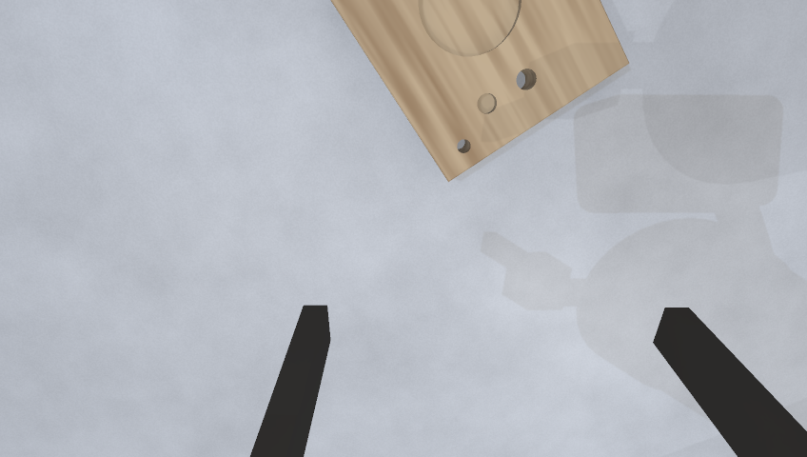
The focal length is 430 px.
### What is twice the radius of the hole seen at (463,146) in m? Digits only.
0.005

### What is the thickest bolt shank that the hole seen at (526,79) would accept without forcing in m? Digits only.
0.008

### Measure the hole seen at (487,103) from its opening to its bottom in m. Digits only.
0.004

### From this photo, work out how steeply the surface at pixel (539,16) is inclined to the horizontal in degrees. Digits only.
0

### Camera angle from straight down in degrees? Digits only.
18

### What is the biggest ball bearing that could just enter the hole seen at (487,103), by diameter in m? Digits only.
0.008

